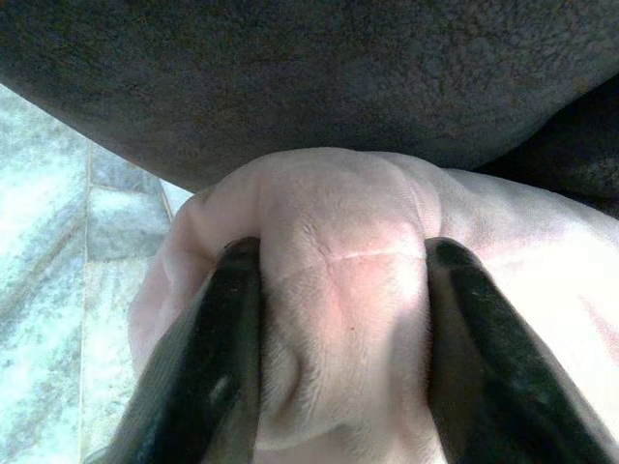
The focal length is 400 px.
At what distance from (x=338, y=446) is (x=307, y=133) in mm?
92

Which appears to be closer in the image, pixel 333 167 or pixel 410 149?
pixel 333 167

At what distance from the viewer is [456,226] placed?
0.105 meters

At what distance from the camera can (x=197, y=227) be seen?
0.117 meters

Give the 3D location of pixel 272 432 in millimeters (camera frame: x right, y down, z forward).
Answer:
(-7, 36, 68)

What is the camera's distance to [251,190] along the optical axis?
0.098 metres

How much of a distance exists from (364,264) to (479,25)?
58 millimetres

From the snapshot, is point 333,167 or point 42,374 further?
point 42,374

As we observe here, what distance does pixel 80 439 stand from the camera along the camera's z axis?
498 mm

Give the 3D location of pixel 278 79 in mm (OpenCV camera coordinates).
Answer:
(-9, -39, 101)

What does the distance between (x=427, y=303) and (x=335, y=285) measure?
0.019m

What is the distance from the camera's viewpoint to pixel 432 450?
0.073 meters

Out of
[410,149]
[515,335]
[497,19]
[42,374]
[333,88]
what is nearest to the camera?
[515,335]

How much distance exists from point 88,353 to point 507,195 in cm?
57.5

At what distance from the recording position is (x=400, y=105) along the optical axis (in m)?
0.109

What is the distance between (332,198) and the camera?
0.078m

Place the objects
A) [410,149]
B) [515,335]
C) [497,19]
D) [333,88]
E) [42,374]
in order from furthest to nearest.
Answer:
[42,374] → [410,149] → [333,88] → [497,19] → [515,335]

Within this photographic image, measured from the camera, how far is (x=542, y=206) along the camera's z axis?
0.128 m

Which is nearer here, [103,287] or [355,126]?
[355,126]

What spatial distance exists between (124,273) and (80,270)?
0.060 m

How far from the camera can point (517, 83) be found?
0.340 feet

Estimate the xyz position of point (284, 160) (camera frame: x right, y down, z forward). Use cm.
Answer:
(-0.7, -1.8, 10.0)

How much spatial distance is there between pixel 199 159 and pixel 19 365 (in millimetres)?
530
